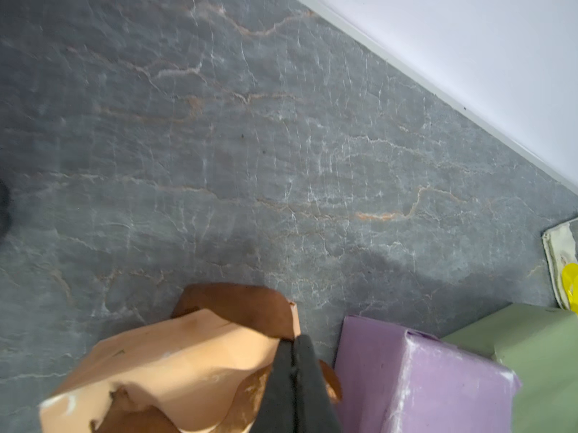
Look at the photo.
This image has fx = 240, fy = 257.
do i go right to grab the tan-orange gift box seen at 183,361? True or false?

false

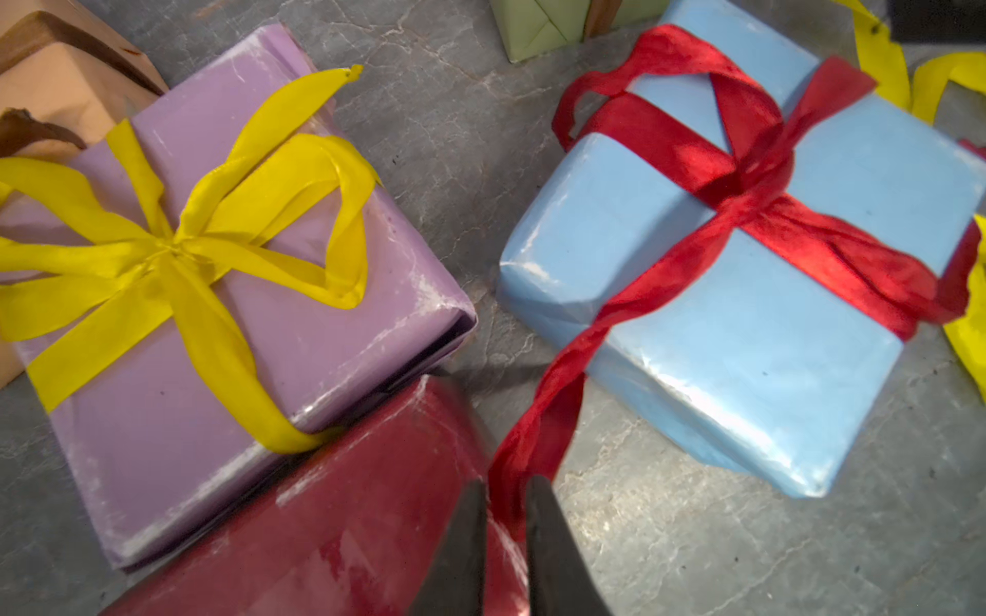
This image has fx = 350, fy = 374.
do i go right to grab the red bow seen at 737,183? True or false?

true

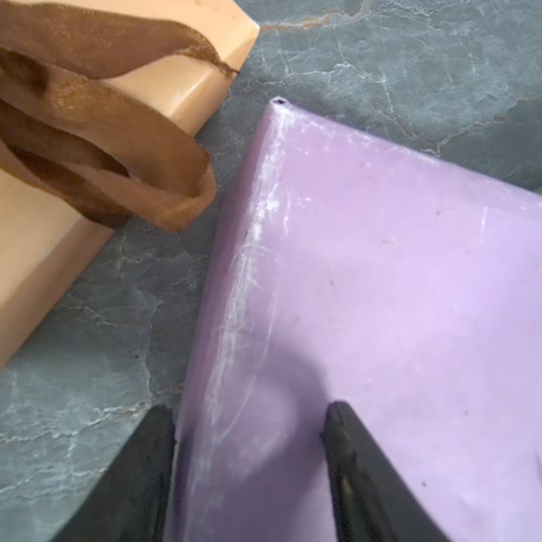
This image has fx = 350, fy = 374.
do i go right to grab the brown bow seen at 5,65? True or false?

false

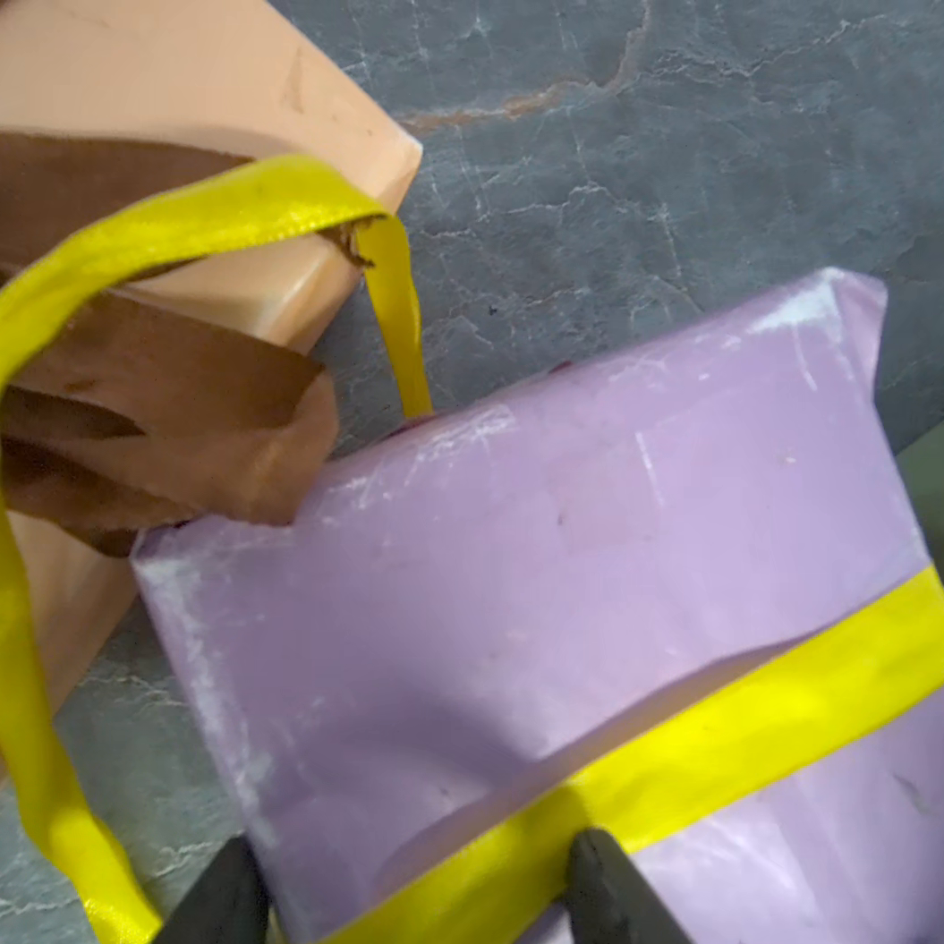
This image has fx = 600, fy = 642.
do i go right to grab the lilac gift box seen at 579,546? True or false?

true

